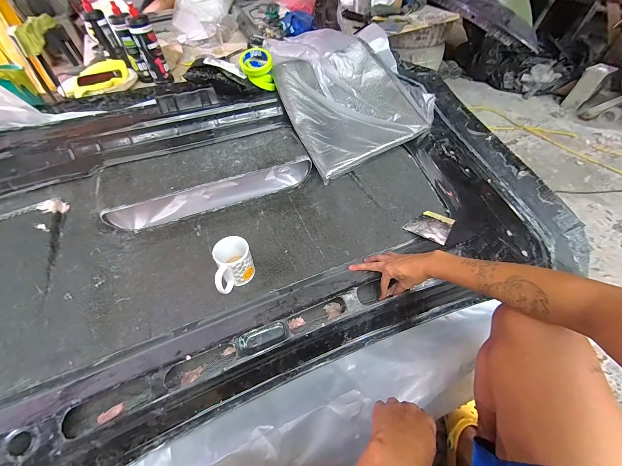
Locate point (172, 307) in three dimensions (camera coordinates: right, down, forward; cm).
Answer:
(-32.1, 17.2, 61.0)

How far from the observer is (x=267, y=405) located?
497 millimetres

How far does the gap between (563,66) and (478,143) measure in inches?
63.88

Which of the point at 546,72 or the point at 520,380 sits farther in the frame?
the point at 546,72

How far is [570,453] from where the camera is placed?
0.337 metres

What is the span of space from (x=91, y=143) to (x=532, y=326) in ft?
3.446

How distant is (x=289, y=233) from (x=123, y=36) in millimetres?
1045

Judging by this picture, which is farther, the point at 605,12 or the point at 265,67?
the point at 605,12

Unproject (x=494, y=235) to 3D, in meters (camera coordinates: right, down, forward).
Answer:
(0.467, 0.005, 0.670)

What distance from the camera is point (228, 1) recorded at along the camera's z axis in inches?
65.09

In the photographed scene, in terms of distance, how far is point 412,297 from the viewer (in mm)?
601

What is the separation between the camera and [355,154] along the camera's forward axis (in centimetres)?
79.0

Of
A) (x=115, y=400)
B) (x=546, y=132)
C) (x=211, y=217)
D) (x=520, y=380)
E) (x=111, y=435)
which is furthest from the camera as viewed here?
(x=546, y=132)

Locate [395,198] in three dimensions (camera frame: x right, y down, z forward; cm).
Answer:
(24.9, -10.1, 77.8)

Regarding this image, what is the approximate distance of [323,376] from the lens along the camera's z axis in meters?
0.530

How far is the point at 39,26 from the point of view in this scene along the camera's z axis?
153.2 cm

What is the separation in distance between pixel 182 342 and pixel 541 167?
5.747 ft

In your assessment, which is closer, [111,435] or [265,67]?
[111,435]

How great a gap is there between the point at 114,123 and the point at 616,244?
1.803m

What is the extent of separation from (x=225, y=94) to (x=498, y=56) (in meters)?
1.984

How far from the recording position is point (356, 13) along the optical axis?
1.494 metres

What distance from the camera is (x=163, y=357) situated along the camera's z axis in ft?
1.637

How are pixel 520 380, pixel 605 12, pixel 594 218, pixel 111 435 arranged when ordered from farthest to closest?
pixel 605 12
pixel 594 218
pixel 111 435
pixel 520 380
